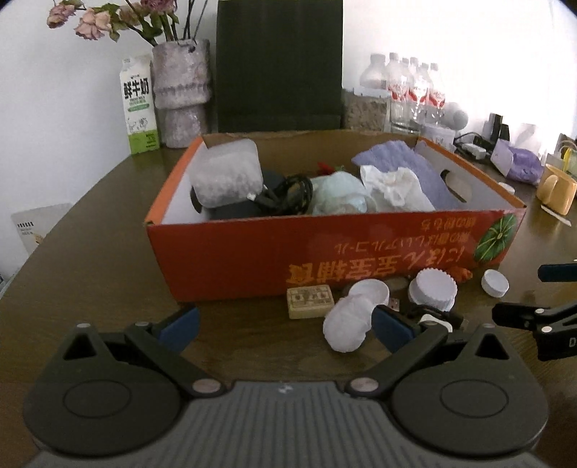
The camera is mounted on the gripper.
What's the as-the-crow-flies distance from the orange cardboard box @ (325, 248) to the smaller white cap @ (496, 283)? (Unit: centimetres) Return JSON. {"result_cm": 17.5}
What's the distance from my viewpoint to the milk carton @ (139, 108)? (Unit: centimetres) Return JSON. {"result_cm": 48.5}
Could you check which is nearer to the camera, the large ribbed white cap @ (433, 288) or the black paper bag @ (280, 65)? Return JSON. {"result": "large ribbed white cap"}
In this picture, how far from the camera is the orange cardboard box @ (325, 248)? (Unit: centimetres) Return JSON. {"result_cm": 17.5}
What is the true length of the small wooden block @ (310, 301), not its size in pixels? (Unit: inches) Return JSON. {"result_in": 1.3}
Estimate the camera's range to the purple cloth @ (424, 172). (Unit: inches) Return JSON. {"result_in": 10.9}
